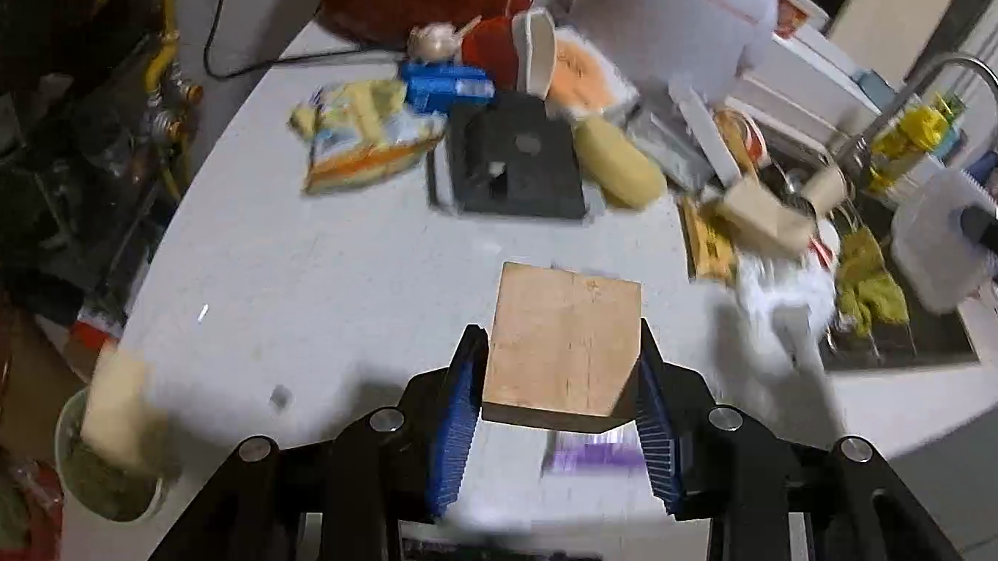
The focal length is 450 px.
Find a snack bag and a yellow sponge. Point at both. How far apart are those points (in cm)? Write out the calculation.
Snack bag: at (364, 133), depth ≈ 26.9 cm
Yellow sponge: at (619, 161), depth ≈ 35.7 cm
Difference across the image ≈ 17.5 cm
Depth difference = 35.7 - 26.9 = 8.8 cm
Total distance = √(difference across the image² + depth difference²) = √(17.5² + 8.8²) = 19.6 cm
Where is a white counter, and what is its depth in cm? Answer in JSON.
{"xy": [320, 280], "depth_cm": 22.9}
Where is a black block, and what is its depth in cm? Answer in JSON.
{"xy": [518, 161], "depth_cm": 31.3}
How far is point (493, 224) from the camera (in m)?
0.306
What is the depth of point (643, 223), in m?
0.373
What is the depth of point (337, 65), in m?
0.349
